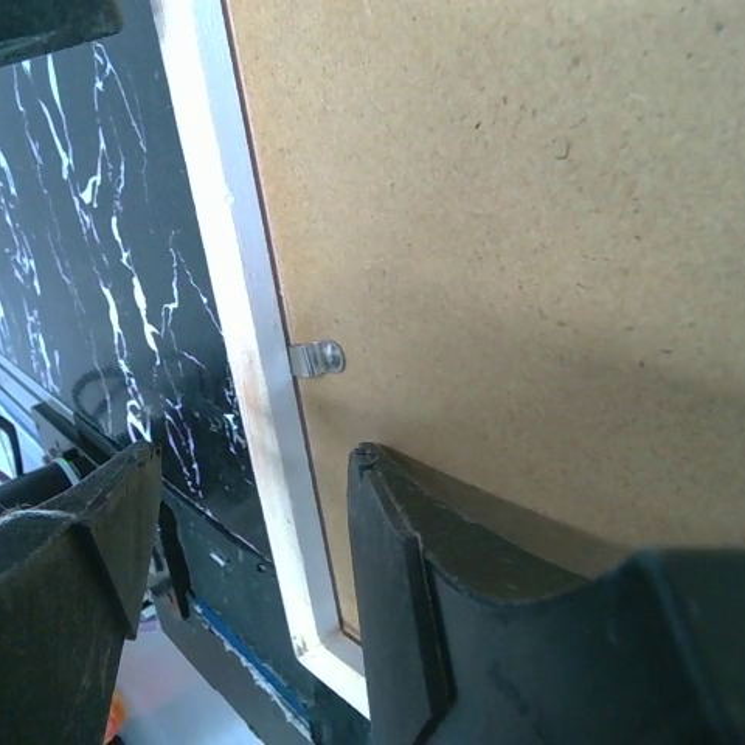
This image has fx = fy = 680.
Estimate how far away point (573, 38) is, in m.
0.084
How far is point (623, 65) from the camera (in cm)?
8.0
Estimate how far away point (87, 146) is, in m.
0.245
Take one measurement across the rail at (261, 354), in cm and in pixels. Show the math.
Real size ≈ 1.6 cm
Edges: (228, 361), (288, 349)
Apparent size = √((288 − 228)² + (361 − 349)²) = 61 px
